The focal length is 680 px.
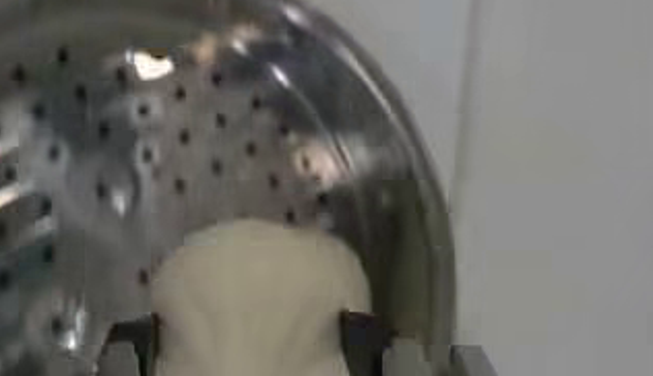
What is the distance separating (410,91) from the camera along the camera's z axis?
1.958ft

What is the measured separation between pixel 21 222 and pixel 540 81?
42.5 cm

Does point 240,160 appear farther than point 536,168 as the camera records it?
No

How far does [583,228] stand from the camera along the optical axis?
516 millimetres

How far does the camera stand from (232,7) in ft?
1.140

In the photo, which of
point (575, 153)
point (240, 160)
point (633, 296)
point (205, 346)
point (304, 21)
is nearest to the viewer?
point (205, 346)

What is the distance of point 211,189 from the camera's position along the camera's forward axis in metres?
0.379

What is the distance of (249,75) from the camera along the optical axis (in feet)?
1.242

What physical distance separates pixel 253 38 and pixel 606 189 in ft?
0.928

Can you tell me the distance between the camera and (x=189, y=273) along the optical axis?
0.235 meters

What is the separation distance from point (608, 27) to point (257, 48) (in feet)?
0.974

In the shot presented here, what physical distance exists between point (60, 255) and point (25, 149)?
2.27 inches

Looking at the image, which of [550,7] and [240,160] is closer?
[240,160]

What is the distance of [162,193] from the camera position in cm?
36.6

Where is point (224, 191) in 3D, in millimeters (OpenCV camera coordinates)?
(-59, 2, 381)

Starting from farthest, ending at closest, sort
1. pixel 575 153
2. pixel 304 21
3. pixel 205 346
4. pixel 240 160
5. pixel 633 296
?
1. pixel 575 153
2. pixel 633 296
3. pixel 240 160
4. pixel 304 21
5. pixel 205 346

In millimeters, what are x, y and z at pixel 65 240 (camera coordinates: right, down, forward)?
(-136, 28, 339)

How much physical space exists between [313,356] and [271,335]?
1.6 centimetres

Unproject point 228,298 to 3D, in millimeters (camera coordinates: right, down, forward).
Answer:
(-34, 38, 232)

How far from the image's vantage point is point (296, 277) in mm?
237

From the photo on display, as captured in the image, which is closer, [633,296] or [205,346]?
[205,346]

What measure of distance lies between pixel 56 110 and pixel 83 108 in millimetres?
14

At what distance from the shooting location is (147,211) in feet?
1.186
